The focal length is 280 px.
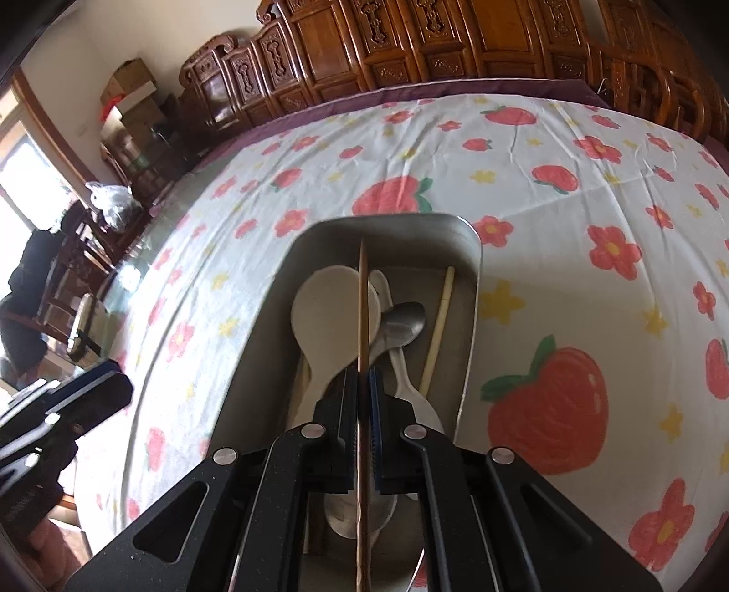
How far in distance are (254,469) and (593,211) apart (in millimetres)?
288

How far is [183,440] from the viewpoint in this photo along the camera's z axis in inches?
7.68

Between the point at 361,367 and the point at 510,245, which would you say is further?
the point at 510,245

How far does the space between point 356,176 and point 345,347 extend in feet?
0.743

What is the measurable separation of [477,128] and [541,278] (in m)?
0.244

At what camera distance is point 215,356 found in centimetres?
23.2

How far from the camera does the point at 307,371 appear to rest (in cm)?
18.0

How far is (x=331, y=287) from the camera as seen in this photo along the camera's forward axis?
0.168 m

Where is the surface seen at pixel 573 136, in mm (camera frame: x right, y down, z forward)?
(265, -215, 228)

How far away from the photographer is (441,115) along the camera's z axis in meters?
0.333

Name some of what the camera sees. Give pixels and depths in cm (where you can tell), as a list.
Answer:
- metal tray [474,292]
- brown chopstick [363,301]: 14.4 cm

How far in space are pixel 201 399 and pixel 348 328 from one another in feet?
0.531

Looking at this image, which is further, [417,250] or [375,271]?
[375,271]

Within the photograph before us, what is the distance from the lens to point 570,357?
0.133 m

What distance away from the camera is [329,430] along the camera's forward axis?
8.1 cm

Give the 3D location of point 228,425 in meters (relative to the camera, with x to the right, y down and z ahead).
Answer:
(-0.076, 0.066, 0.135)

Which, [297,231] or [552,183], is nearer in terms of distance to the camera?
[552,183]

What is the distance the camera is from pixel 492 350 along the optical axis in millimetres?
155
